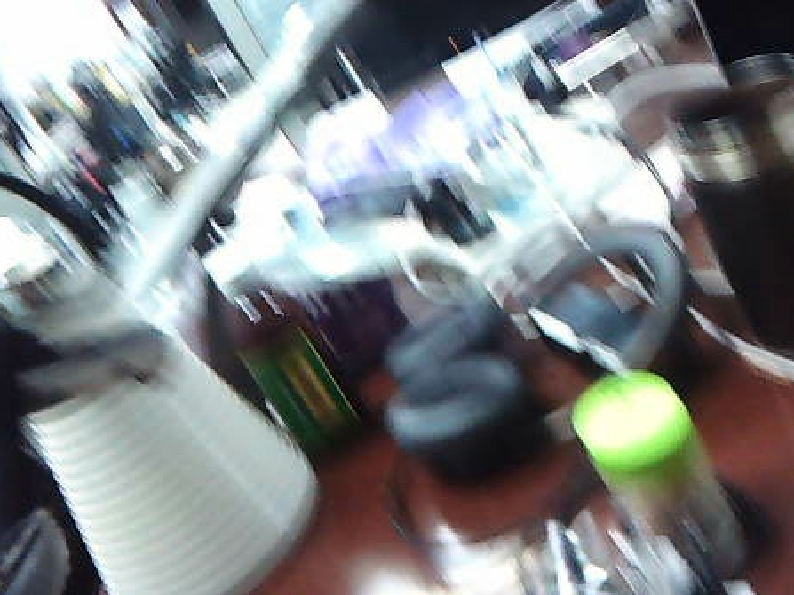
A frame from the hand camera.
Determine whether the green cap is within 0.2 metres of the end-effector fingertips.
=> No
